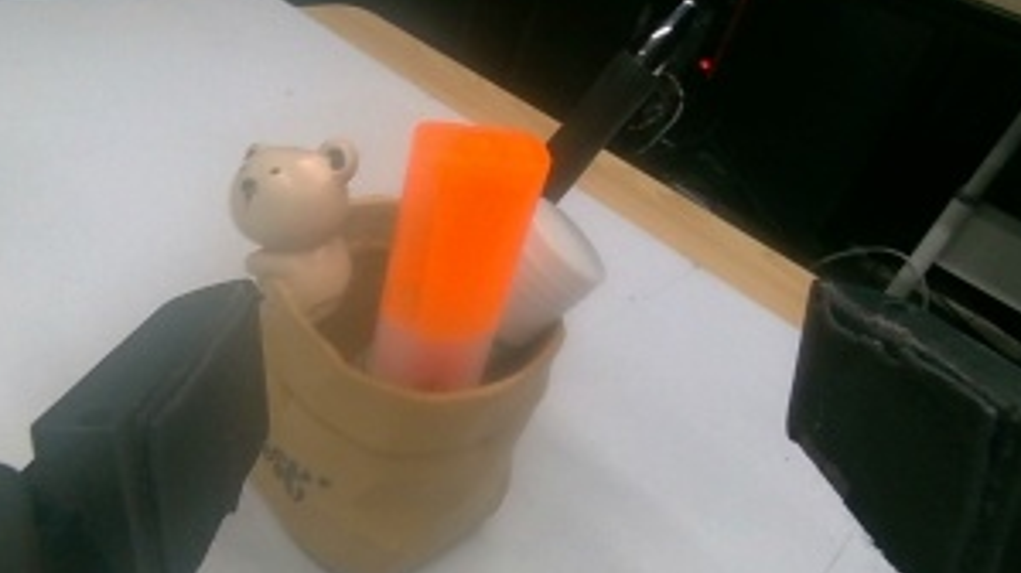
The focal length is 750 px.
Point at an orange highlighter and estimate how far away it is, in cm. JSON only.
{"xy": [479, 165], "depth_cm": 12.6}
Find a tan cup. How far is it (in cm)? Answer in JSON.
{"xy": [384, 472], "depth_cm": 16.8}
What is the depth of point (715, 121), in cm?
185.5
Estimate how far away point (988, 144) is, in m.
1.332
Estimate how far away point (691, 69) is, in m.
1.875
